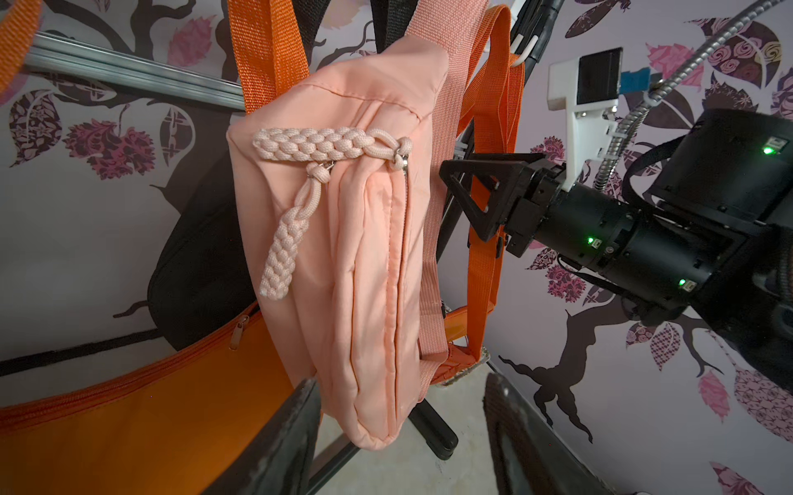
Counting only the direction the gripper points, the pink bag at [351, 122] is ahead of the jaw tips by 99 mm.
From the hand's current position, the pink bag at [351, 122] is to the left.
